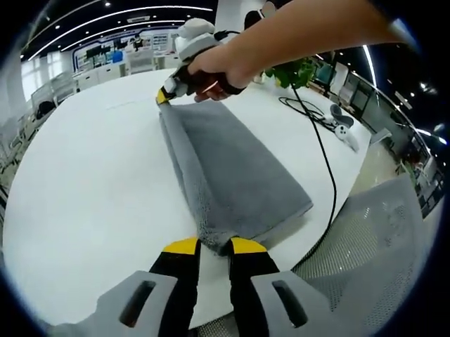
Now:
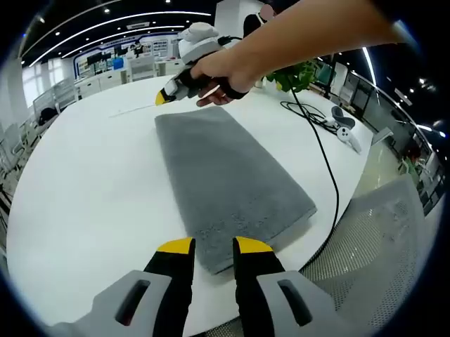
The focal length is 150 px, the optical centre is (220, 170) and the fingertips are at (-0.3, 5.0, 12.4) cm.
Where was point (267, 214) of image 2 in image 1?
[263, 207]
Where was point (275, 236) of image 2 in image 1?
[270, 229]
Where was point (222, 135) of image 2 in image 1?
[220, 129]
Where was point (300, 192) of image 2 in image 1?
[297, 186]
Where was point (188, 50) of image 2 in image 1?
[185, 46]
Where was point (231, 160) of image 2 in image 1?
[228, 153]
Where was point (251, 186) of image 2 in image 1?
[246, 179]
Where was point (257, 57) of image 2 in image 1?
[255, 52]
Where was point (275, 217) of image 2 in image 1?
[270, 211]
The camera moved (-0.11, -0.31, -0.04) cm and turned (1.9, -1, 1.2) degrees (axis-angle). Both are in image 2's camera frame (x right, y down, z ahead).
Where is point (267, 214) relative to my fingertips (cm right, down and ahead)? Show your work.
Same point in image 1: (263, 207)
Lens distortion: small
Without the rotation = (263, 207) rotated by (-1.9, 1, -1.2) degrees = (267, 212)
Parallax in y = 212 - 214 = -2 px, too small to triangulate
Depth by eye ≈ 18.2 cm
Right of the camera ≈ 6.1 cm
Down from the camera ≈ 5.7 cm
Offset = (right, down, depth) - fingertips = (6.1, 5.7, 18.2) - (-0.3, 5.0, 12.4) = (6.4, 0.7, 5.8) cm
Would the fingertips close on that exact spot? no
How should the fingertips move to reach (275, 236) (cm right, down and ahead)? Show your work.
Same point in image 1: (270, 229)
Lens distortion: too large to triangulate
Depth by eye ≈ 16.0 cm
Right of the camera ≈ 6.6 cm
Down from the camera ≈ 8.0 cm
Offset = (right, down, depth) - fingertips = (6.6, 8.0, 16.0) - (-0.3, 5.0, 12.4) = (6.9, 3.0, 3.6) cm
Would the fingertips close on that exact spot? no
